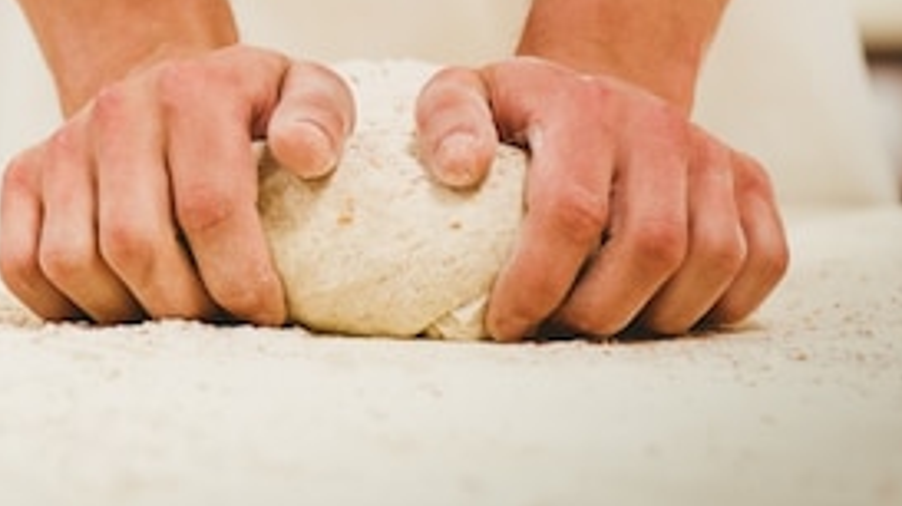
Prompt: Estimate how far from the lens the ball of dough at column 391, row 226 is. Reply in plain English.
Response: The distance from the camera to the ball of dough at column 391, row 226 is 96.7 cm.

